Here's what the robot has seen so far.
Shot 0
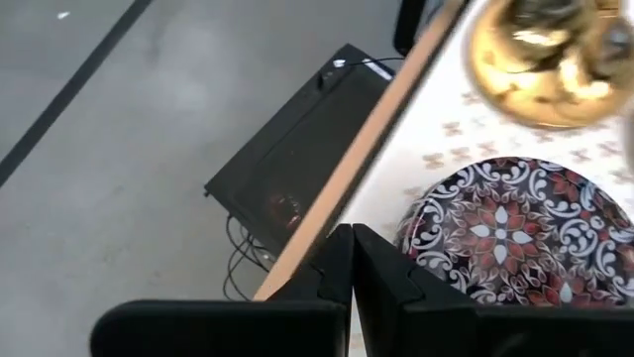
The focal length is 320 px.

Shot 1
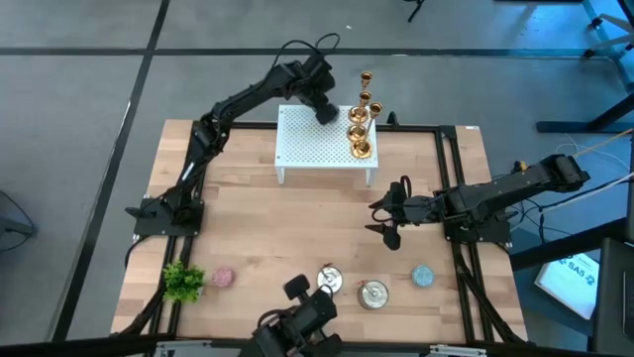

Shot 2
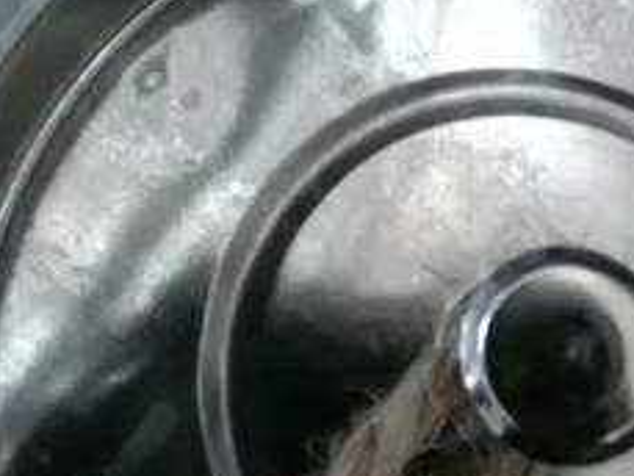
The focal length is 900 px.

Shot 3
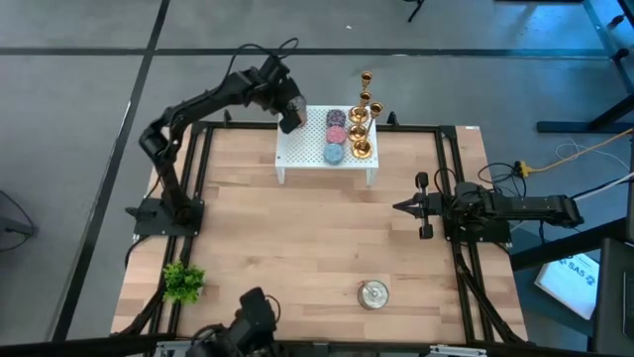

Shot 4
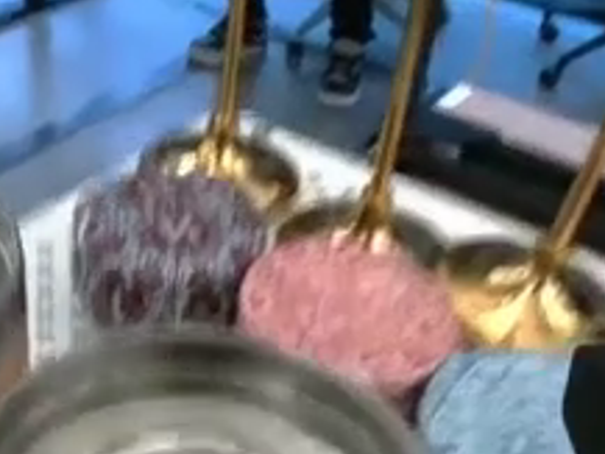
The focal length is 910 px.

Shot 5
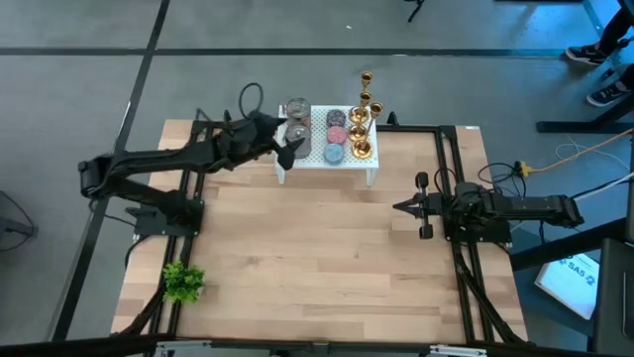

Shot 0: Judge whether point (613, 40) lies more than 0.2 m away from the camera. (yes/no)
No.
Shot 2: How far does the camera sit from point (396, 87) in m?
0.14 m.
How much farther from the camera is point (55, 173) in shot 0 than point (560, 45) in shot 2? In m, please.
1.06 m.
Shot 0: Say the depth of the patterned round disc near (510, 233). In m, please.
0.11 m.
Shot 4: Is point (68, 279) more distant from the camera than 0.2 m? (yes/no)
Yes.
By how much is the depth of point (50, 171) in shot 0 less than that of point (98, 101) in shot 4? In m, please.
1.26 m.
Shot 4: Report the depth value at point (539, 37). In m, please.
3.10 m.
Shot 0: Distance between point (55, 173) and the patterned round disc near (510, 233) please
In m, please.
1.52 m.
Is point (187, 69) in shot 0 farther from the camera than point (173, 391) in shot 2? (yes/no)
Yes.
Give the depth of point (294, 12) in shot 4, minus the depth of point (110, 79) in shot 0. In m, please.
1.71 m.
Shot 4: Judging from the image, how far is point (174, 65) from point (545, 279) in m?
2.47 m.
